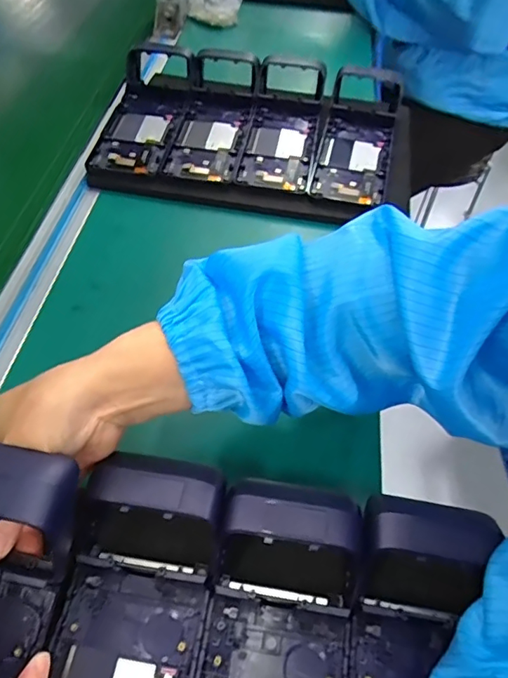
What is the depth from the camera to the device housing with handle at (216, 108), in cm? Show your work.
Edge pixels: (235, 52), (197, 180)
True size across the line of sight ≈ 15.5 cm
Apparent size = √((235 − 197)² + (180 − 52)²) = 134 px
Focal length ≈ 510 px
Distance = focal length × true size ÷ apparent size = 510 × 15.5 ÷ 134 = 59.0 cm
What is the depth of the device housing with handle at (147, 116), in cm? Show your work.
Edge pixels: (172, 46), (122, 173)
True size across the line of sight ≈ 16.1 cm
Apparent size = √((172 − 122)² + (173 − 46)²) = 136 px
Distance = focal length × true size ÷ apparent size = 510 × 16.1 ÷ 136 = 60.4 cm
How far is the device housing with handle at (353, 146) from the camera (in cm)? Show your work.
Edge pixels: (358, 66), (358, 206)
True size across the line of sight ≈ 15.9 cm
Apparent size = 206 − 66 = 140 px
Distance = focal length × true size ÷ apparent size = 510 × 15.9 ÷ 140 = 57.9 cm
